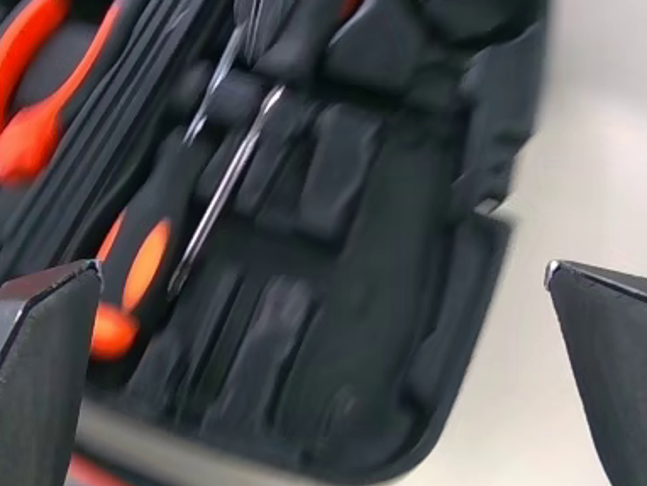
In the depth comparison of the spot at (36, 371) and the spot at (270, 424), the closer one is the spot at (36, 371).
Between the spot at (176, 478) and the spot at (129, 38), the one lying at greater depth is the spot at (129, 38).
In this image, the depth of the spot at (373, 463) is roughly 20 cm.
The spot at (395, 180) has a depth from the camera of 26 cm.
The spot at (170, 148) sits 24 cm from the camera.
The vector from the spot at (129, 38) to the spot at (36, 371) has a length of 22 cm.
